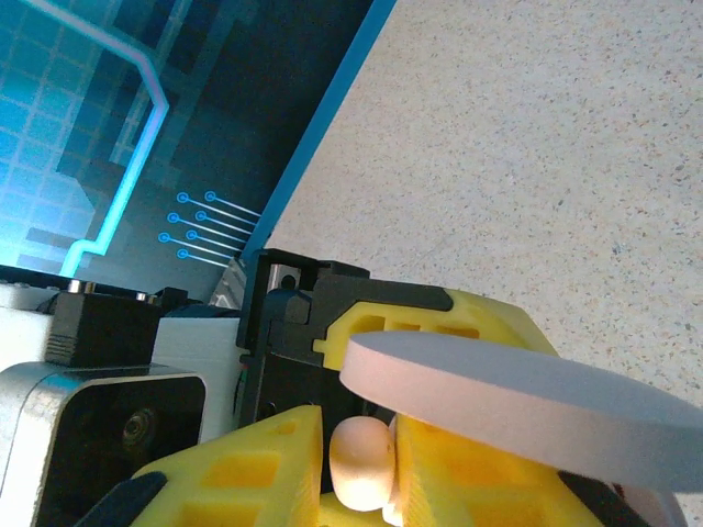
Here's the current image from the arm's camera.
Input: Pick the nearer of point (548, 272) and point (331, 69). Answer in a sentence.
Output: That's point (548, 272).
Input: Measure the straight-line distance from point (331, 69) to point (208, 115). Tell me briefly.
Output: Just about 214 mm.
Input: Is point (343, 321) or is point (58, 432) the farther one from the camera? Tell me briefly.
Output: Looks like point (343, 321).
